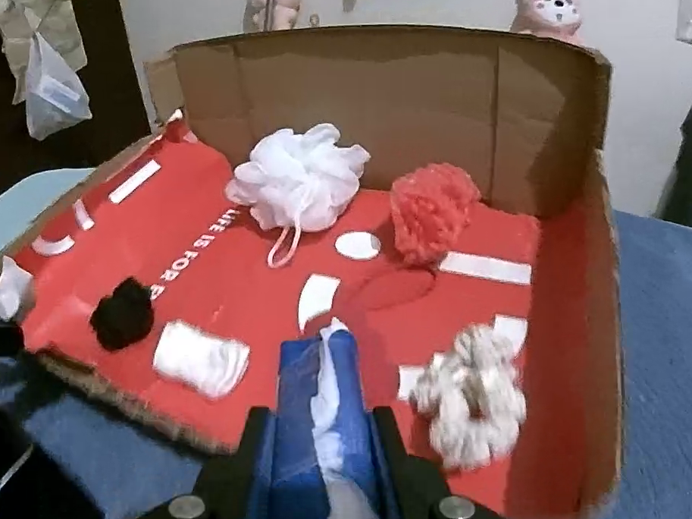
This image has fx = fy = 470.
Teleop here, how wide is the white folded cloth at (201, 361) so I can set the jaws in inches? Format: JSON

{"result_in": 1.1}

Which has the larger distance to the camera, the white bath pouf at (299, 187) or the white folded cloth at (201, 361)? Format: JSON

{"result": "white bath pouf"}

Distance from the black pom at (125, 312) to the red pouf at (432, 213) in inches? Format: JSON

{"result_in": 7.6}

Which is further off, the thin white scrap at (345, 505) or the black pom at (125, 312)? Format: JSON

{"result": "black pom"}

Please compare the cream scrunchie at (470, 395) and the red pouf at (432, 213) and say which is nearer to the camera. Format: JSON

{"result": "cream scrunchie"}

